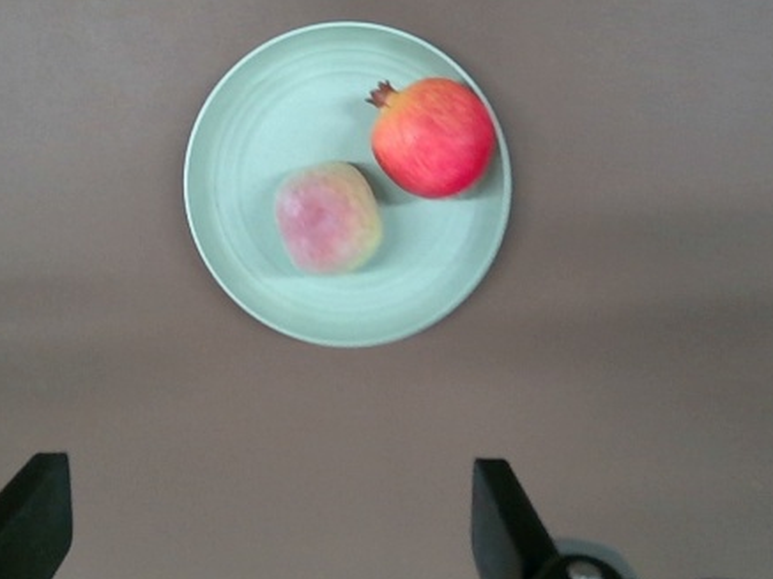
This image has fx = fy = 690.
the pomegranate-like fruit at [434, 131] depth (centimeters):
41.4
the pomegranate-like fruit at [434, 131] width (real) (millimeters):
76
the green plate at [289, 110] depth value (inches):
19.3
